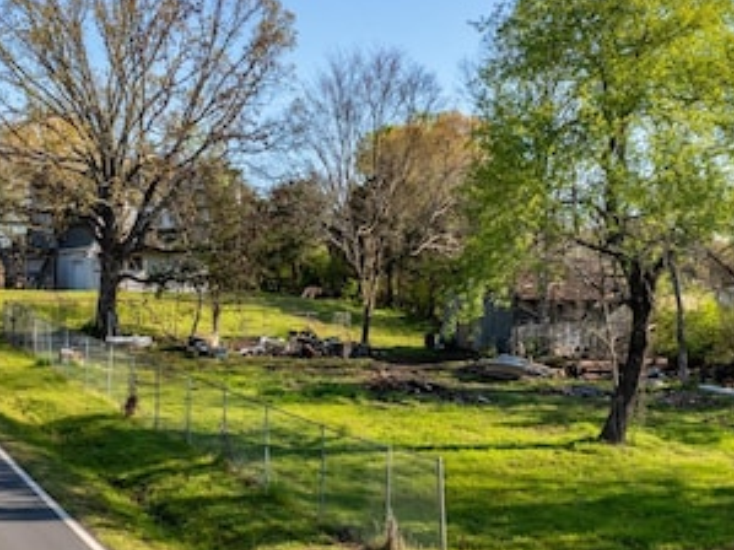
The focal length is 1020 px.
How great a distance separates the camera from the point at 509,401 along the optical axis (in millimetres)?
34895

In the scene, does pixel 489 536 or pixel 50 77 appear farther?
pixel 50 77

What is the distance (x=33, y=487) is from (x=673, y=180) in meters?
16.0

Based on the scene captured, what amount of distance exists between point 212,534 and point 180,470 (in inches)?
172

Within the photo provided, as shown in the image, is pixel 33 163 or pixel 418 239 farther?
pixel 418 239

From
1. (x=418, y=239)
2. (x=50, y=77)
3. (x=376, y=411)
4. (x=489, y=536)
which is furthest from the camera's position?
(x=418, y=239)

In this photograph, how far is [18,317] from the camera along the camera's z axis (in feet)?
143

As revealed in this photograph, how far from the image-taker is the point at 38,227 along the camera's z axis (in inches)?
1703

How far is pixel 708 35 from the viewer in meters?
25.6

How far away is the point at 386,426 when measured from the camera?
1131 inches

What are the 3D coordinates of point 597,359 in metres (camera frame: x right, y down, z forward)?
(11.43, 4.20, 50.08)

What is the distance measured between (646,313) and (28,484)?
15.9 meters

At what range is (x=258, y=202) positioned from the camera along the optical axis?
155 feet

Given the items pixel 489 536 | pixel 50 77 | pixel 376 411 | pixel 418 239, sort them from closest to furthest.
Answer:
1. pixel 489 536
2. pixel 376 411
3. pixel 50 77
4. pixel 418 239

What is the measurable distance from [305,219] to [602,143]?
99.5 feet

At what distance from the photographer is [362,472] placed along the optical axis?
18456 mm

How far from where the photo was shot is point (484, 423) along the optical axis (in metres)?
30.0

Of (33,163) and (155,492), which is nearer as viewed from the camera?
(155,492)

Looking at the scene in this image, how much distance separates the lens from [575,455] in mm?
25708

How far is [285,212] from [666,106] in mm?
26294

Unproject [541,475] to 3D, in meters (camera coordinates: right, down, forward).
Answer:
(4.07, 4.67, 23.56)

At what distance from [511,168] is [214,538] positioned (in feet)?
41.7

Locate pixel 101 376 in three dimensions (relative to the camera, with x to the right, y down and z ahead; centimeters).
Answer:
(-820, 317, 3184)
